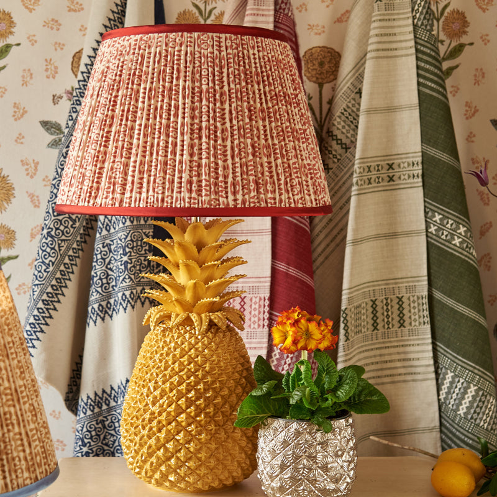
[request] Which is farther out, the orange flower at column 302, row 332 or the pineapple table lamp? Use a full sentence.
[reply] Comparing how far the orange flower at column 302, row 332 and the pineapple table lamp are from the camera, the farther is the orange flower.
[request] How far away does the pineapple leaf crown sit from the point where this was shot? Use metres. Roughly is fine. Use a full sentence.
[reply] In camera coordinates, the pineapple leaf crown has a depth of 1.3 m.
[request] Give me a length estimate for the orange flower at column 302, row 332. Use metres. Roughly is fine. Use a full sentence.
[reply] Measured along its longest side, the orange flower at column 302, row 332 is about 0.1 m.
[request] Give the true size of the pineapple table lamp along its longest axis. Use metres. Roughly is fine. Use a full sentence.
[reply] The real-world length of the pineapple table lamp comes to approximately 0.6 m.
[request] 0.26 m wide hole, the pineapple leaf crown pass or not
(Y/N)
[reply] Y.
[request] I'm about to grab the pineapple table lamp. How wide is it? Use metres. Roughly is fine. Use a full sentence.
[reply] The estimated width of the pineapple table lamp is 0.3 m.
[request] How long is the red trim on lampshade bottom at column 193, row 211 at its longest point? Use metres. Roughly is fine. Use a full sentence.
[reply] At its longest, the red trim on lampshade bottom at column 193, row 211 measures roughly 0.3 m.
[request] Give me the range from the camera to the red trim on lampshade bottom at column 193, row 211. Use metres. Roughly is fine. Use a full sentence.
[reply] Looking through the camera, the red trim on lampshade bottom at column 193, row 211 is about 1.1 m away.
